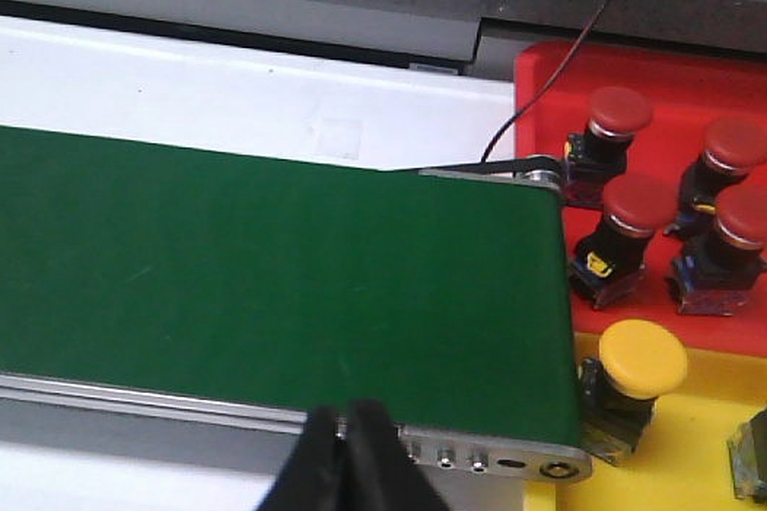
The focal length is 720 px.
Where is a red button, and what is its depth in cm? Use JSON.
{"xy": [620, 111], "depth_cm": 41.8}
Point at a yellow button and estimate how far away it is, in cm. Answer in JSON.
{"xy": [643, 356], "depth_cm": 31.5}
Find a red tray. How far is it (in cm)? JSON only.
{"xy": [691, 89], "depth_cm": 53.2}
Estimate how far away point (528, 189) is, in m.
0.386
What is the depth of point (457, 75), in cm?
56.4
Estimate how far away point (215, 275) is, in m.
0.344
